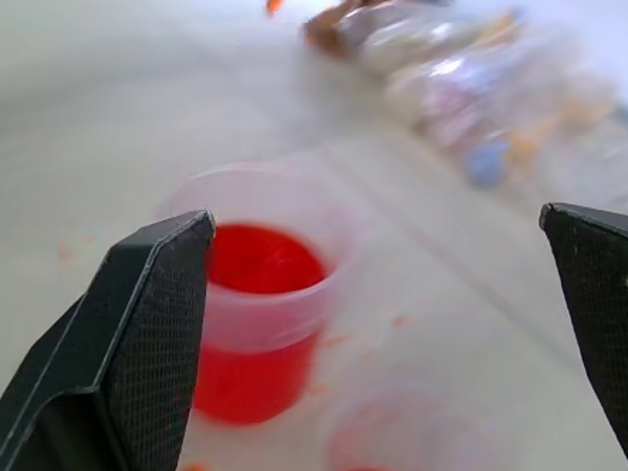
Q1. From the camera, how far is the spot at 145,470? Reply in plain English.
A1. It's about 69 millimeters away.

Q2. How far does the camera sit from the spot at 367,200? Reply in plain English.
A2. I'd say 474 millimeters.

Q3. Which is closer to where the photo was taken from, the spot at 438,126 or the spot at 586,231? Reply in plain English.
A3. The spot at 586,231 is closest.

